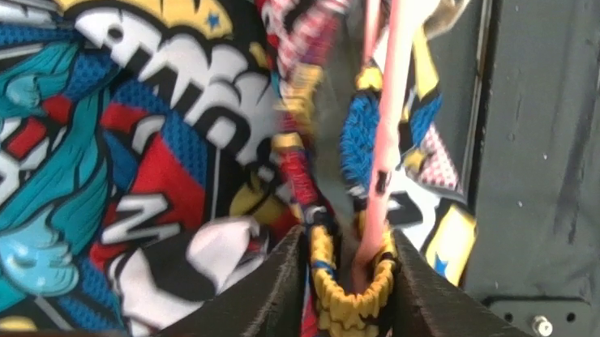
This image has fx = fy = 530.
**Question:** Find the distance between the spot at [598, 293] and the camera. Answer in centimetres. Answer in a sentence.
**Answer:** The camera sees the spot at [598, 293] at a depth of 29.0 centimetres.

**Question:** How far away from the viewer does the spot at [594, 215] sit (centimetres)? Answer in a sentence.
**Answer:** In camera coordinates, the spot at [594, 215] has a depth of 28.3 centimetres.

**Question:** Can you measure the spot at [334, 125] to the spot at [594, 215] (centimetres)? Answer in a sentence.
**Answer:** The distance separating the spot at [334, 125] and the spot at [594, 215] is roughly 20.1 centimetres.

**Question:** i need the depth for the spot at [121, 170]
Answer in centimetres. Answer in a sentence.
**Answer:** From the lens, the spot at [121, 170] is about 22.9 centimetres away.

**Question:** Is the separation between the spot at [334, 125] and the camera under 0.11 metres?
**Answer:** no

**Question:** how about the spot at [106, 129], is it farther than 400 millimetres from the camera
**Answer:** no

